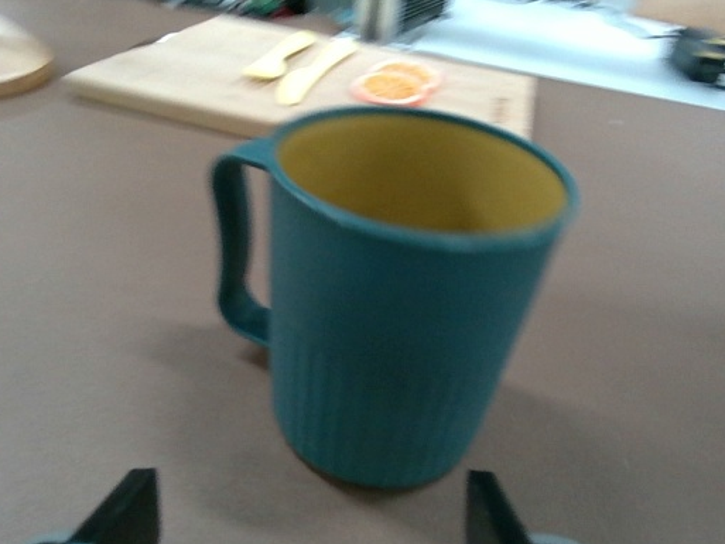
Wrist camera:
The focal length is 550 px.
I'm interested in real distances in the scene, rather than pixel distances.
the point at column 222, row 68 ↔ the point at column 195, row 30 distance: 118 mm
the point at column 222, row 68 camera depth: 440 mm
distance camera to the point at column 629, row 523: 173 mm
straight-line distance the point at column 259, row 320 to the point at column 684, row 130: 469 mm
